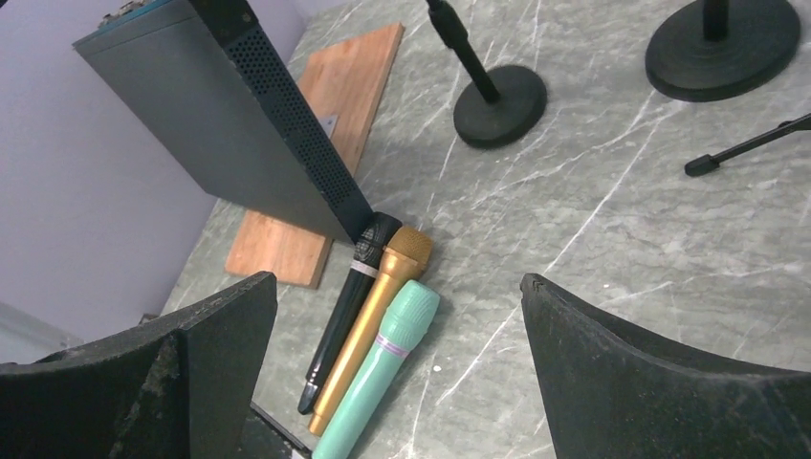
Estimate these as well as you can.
**To guard the black stand fitting located at 722,47 against a sideways collision with the microphone located at 383,225, on which side of the black stand fitting located at 722,47 should a bumper go, right or left?
[A] right
[B] left**
B

**Suppose the microphone located at 383,225 and the small tripod located at 702,164 switched positions. On which side of the microphone located at 383,225 would the small tripod located at 702,164 then be, right or left?
[A] right
[B] left**
B

